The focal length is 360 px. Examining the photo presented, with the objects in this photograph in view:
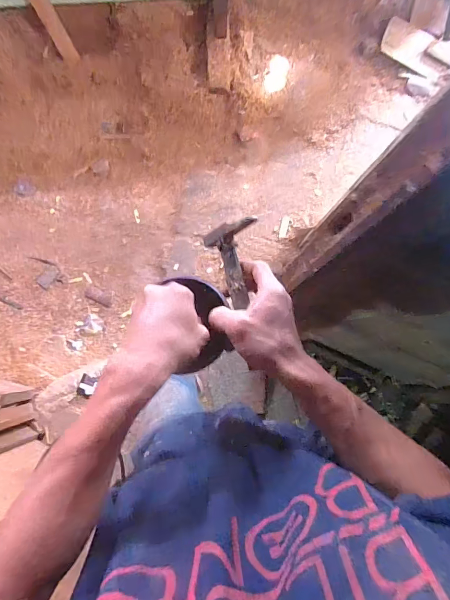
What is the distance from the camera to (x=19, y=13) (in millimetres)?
1553

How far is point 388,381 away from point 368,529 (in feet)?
3.729

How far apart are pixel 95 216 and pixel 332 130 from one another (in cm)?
110.6

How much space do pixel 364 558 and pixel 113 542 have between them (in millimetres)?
207

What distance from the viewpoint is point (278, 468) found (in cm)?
36.4

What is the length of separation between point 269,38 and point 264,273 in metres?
1.821

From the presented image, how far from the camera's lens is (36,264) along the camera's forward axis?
150.7cm

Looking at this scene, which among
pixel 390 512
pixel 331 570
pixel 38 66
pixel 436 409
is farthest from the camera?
pixel 38 66

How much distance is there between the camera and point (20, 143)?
1.626m

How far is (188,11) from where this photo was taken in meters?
1.601

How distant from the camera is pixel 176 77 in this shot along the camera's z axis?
1645 mm

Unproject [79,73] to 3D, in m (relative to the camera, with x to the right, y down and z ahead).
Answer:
(-0.657, -1.021, 1.647)

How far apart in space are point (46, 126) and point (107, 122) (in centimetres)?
28.5

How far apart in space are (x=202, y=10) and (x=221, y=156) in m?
0.635

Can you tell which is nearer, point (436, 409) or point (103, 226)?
point (436, 409)

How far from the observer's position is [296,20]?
1.732 metres

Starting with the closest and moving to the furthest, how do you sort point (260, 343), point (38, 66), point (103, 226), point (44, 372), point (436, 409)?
point (260, 343), point (436, 409), point (44, 372), point (103, 226), point (38, 66)

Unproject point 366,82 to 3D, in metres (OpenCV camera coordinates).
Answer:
(0.651, -1.000, 1.680)

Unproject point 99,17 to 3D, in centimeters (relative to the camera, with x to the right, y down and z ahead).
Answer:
(-55.0, -123.6, 159.5)

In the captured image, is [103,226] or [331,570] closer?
[331,570]

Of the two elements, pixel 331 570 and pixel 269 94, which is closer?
pixel 331 570

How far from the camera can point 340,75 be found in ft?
5.585

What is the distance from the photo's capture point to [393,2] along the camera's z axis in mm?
1671
